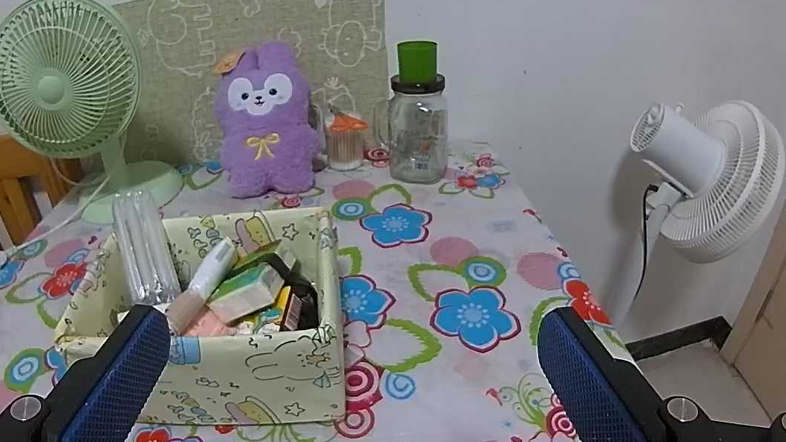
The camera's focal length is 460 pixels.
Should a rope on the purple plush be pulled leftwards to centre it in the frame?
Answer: No
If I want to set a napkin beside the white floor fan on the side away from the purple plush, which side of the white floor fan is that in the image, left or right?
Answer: Right
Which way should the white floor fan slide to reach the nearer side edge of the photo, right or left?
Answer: Right
